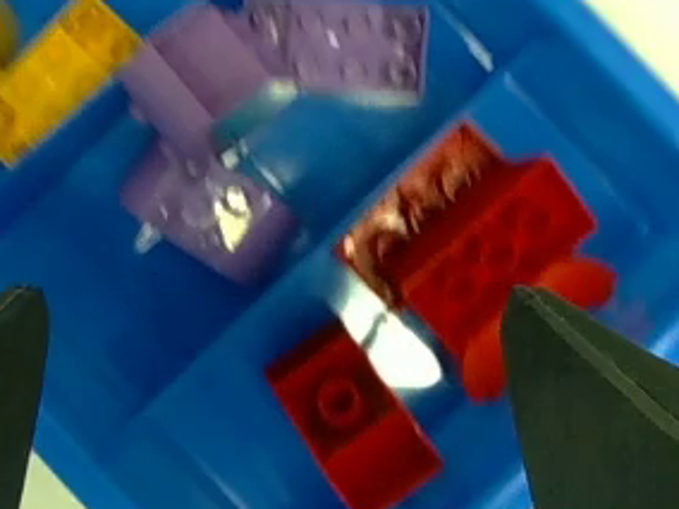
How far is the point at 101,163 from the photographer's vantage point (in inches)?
13.18

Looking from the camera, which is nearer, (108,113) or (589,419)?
(589,419)

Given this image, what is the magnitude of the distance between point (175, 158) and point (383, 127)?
0.08 m

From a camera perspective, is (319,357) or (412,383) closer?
(319,357)

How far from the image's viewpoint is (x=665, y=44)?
0.35m

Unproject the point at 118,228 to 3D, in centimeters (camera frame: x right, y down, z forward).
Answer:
(-8.0, -1.0, 33.6)

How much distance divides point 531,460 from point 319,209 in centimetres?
20.8

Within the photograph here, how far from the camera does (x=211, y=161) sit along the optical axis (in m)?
0.32

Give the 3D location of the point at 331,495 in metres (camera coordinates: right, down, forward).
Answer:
(-0.003, 0.085, 0.342)

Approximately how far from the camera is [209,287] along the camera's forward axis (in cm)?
33.8

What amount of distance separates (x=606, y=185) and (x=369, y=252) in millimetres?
92

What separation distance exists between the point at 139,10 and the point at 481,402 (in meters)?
0.18

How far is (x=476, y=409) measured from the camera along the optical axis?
1.066ft

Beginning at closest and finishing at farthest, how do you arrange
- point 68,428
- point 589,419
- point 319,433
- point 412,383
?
1. point 589,419
2. point 68,428
3. point 319,433
4. point 412,383

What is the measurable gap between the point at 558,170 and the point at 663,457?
21.6 centimetres

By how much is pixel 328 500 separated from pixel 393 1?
0.591ft

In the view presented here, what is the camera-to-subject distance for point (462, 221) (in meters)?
0.30

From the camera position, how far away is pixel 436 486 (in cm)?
30.1

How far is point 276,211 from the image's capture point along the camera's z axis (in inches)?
12.62

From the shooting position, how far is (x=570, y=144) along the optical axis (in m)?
0.34

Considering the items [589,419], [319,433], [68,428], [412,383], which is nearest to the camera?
[589,419]

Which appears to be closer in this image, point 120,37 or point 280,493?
point 120,37

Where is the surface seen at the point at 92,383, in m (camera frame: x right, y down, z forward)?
(-0.084, 0.043, 0.318)
